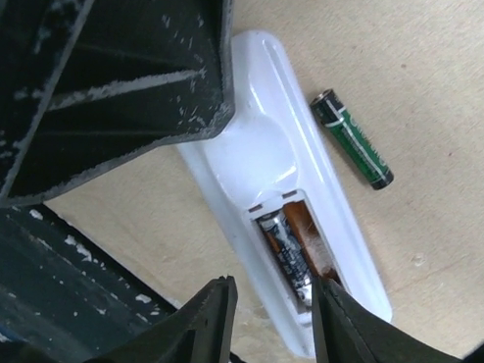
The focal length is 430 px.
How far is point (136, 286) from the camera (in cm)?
19.2
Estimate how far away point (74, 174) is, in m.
0.086
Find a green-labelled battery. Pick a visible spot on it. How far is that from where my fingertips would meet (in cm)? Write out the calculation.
Where the fingertips would meet: pixel (272, 278), depth ≈ 14.8 cm
Green-labelled battery: pixel (332, 114), depth ≈ 15.3 cm
Ahead = object depth − fingertip depth = 15.3 − 14.8 = 0.5 cm
Right of the fingertips ≈ 2.1 cm
Down from the fingertips ≈ -5.8 cm
Distance = √(ahead² + right² + down²) = √(0.5² + 2.1² + (-5.8)²) = 6.2 cm
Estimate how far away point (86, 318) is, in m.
0.196
